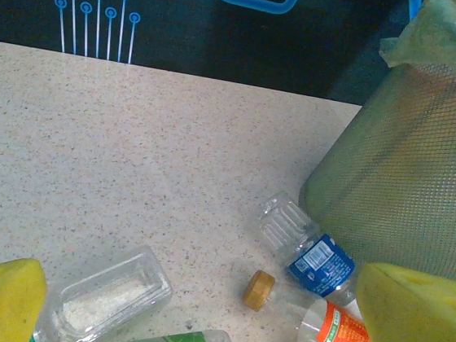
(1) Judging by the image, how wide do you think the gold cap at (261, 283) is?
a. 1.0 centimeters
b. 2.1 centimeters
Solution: b. 2.1 centimeters
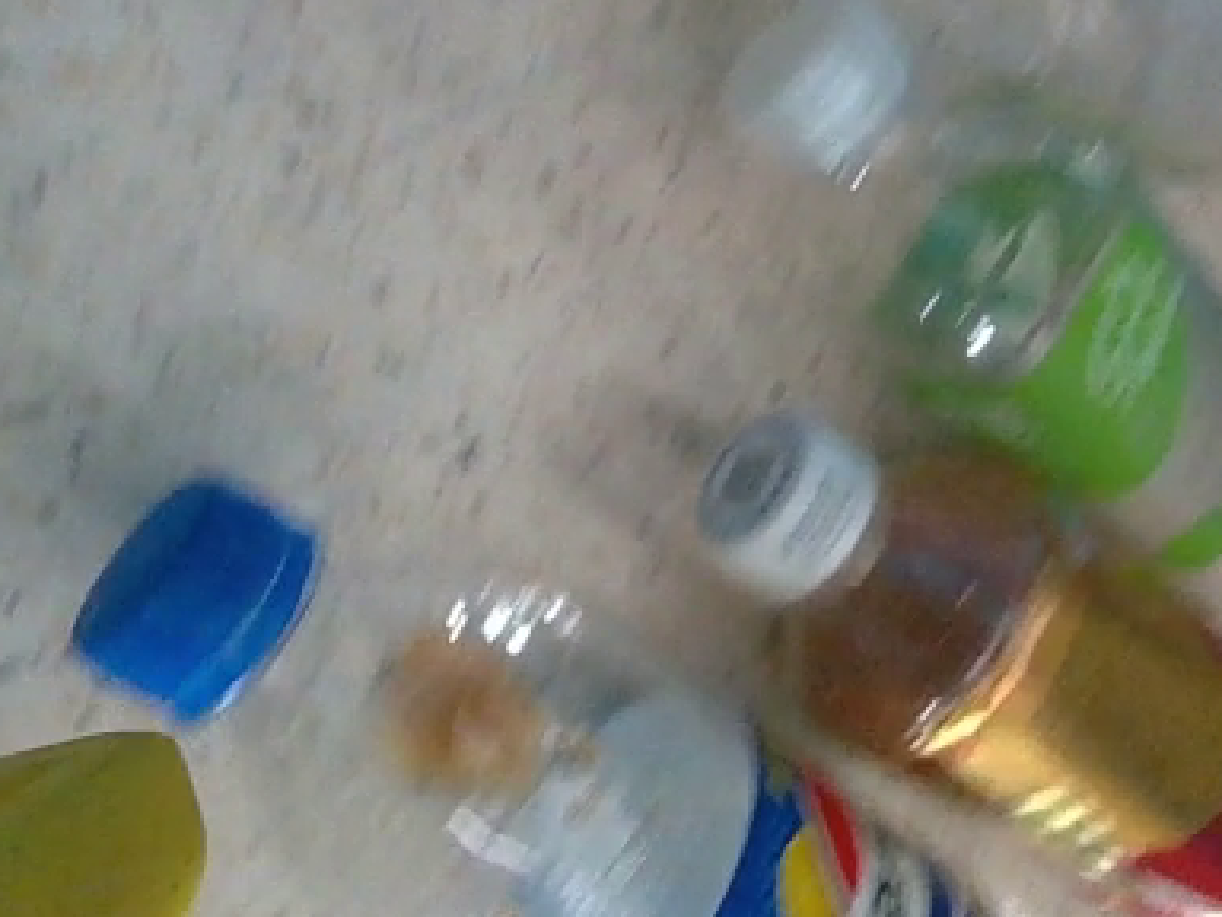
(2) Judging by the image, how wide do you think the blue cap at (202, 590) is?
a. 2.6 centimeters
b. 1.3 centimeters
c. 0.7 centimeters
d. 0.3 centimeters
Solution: a. 2.6 centimeters
